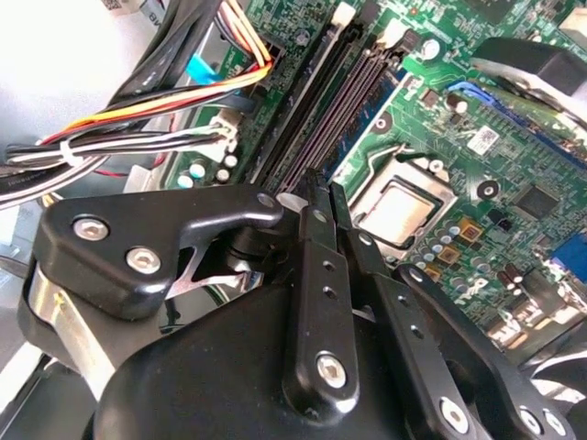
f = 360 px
At what distance from the camera does point (378, 157) appear? Roughly is fine.
Approximately 19 cm
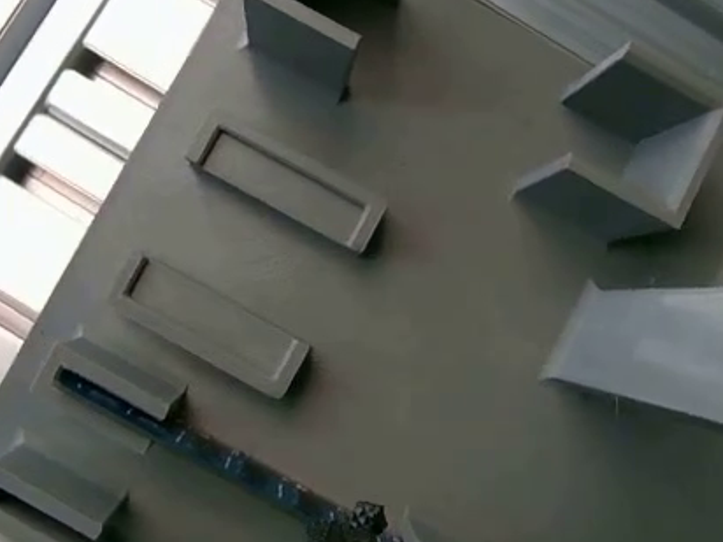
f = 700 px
At what distance from the camera does point (687, 435) appear? Roughly is fine.
Approximately 22 cm
